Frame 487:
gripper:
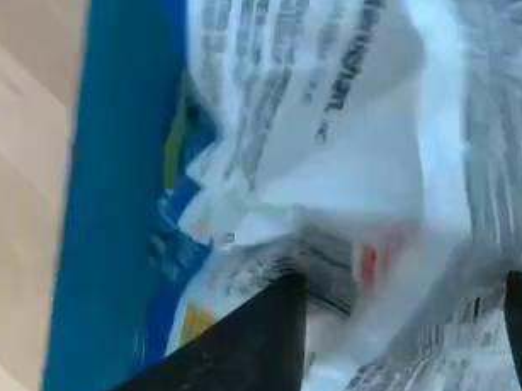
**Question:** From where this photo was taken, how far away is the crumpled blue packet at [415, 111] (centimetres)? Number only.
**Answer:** 8.6

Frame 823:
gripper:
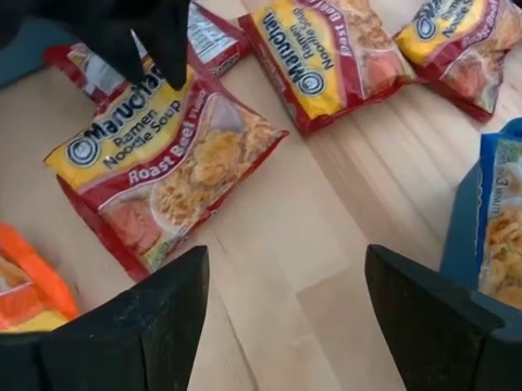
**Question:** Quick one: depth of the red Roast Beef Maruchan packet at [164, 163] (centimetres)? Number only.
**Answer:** 23.7

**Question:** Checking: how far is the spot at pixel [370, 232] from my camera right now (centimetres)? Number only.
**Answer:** 26.1

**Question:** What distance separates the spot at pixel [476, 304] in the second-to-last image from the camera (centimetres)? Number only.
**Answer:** 10.1

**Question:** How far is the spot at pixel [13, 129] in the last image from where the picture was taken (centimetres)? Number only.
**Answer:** 28.9

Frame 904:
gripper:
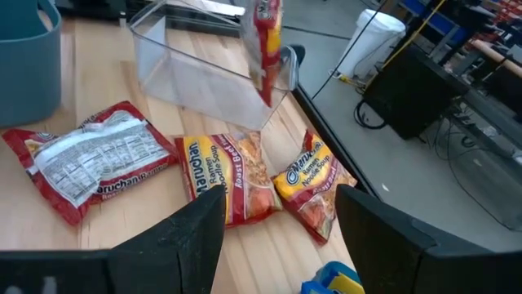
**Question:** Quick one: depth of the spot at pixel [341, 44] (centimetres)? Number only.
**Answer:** 315.9

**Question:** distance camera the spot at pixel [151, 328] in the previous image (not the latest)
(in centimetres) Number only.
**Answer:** 6.1

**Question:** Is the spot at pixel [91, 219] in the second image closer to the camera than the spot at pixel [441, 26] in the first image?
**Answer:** No.

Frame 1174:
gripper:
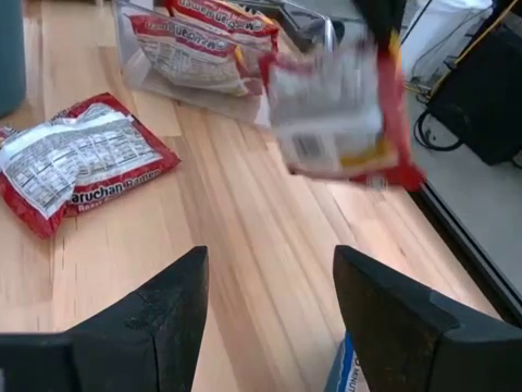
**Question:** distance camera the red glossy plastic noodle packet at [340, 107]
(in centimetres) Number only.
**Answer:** 24.7

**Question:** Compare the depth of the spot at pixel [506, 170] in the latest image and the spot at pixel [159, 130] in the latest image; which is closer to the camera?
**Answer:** spot at pixel [159, 130] in the latest image

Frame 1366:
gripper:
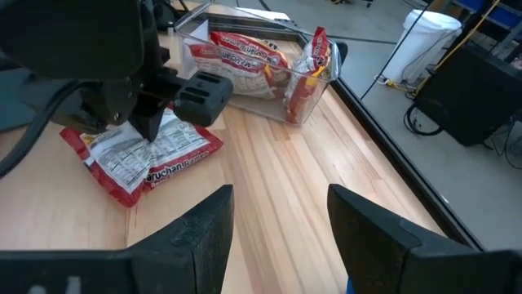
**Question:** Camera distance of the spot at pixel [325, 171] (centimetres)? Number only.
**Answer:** 38.6

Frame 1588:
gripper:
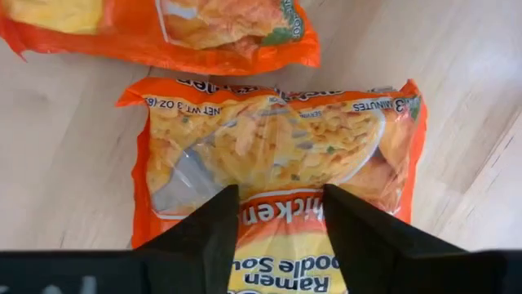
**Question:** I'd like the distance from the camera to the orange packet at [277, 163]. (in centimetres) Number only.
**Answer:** 9.6

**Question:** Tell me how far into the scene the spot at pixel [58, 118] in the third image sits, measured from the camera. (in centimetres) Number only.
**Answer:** 33.4

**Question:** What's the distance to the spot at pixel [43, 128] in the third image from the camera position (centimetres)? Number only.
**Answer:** 31.9

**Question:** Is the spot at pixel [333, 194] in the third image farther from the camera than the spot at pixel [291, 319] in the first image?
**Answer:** Yes.

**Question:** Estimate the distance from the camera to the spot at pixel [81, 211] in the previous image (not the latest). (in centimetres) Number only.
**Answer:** 26.5

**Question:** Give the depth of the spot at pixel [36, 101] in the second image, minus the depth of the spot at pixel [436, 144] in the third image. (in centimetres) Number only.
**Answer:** -210.2

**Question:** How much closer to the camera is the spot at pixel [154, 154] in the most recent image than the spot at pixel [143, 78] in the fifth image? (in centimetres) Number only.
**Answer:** 12.4

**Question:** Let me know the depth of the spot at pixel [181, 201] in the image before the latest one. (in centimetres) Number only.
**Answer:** 30.0

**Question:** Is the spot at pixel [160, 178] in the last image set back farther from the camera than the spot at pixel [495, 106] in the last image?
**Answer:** No.

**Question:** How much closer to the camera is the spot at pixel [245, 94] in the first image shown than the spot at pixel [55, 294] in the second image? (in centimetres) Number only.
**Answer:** 11.4

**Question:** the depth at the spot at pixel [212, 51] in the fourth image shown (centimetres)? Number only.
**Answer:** 36.7

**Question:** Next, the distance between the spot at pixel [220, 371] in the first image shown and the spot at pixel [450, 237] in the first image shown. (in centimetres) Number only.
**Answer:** 4.5

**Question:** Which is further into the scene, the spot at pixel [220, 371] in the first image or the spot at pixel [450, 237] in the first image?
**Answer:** spot at pixel [450, 237] in the first image

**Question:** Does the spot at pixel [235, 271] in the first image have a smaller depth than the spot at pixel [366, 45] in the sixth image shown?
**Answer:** Yes.

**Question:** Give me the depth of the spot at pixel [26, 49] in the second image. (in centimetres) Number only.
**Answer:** 31.0

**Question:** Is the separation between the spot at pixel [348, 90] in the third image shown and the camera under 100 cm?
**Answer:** No.

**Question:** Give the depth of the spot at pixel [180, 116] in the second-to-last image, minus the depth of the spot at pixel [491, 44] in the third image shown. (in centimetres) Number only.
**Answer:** -182.9

